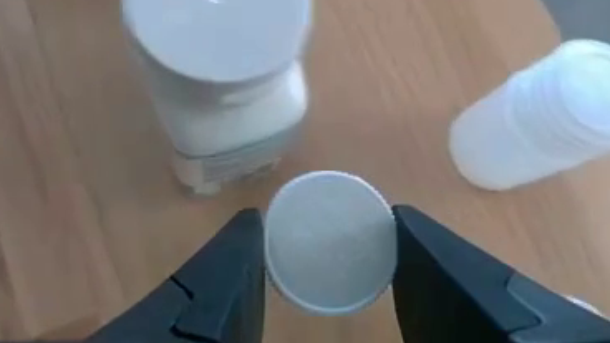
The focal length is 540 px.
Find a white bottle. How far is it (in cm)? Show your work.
Position in the image: (569, 110)
Edges: (524, 70), (572, 166)
Apparent size = sqrt((572 - 524)^2 + (166 - 70)^2) = 107 px
True size: about 3.1 cm
Depth = focal length * true size / apparent size = 540 * 3.1 / 107 = 15.6 cm
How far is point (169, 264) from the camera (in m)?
0.173
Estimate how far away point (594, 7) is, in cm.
148.0
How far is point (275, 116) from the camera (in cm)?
12.6
